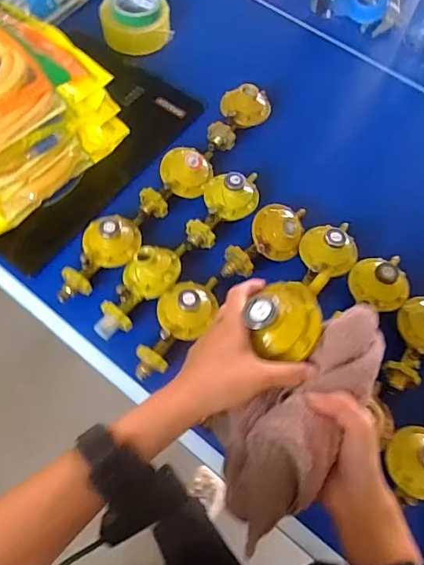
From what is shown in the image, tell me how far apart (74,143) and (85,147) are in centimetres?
2.1

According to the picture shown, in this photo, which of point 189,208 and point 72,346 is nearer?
point 72,346

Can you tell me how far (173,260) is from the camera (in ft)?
2.186

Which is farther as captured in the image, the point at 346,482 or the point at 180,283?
the point at 180,283

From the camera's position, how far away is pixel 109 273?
674 mm

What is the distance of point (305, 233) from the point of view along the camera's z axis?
70.1 centimetres

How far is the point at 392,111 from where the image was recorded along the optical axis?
0.916m

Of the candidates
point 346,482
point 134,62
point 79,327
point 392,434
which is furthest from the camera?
point 134,62

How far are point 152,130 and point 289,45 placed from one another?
0.332 metres

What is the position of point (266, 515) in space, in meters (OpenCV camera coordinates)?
(0.045, 0.190, 0.381)

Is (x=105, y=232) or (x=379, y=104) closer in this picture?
(x=105, y=232)

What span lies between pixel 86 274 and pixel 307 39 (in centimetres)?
66.3

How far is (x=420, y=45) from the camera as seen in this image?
0.883 m

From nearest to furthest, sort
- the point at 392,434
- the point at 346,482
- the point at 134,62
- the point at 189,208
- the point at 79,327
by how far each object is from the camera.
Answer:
the point at 346,482 < the point at 392,434 < the point at 79,327 < the point at 189,208 < the point at 134,62

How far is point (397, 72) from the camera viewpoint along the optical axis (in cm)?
91.1

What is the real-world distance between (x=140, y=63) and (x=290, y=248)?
1.615ft

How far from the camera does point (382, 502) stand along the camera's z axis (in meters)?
0.368

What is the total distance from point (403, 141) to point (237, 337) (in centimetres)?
69.2

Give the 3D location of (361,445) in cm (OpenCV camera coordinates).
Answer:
(12.0, 13.1, 37.6)

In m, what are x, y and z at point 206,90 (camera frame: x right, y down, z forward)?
(-0.011, -0.394, 0.969)

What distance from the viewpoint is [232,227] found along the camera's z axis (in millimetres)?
716

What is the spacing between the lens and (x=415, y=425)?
0.613m

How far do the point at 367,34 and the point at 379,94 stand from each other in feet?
0.389
